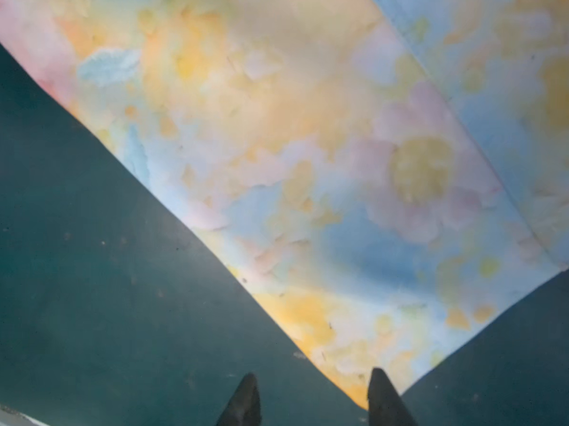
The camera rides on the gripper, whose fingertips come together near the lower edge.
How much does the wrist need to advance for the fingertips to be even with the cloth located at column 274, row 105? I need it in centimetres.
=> 6.1 cm
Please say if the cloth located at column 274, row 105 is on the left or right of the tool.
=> left
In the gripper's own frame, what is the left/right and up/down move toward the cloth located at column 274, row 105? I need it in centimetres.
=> left by 1.6 cm and up by 7.0 cm
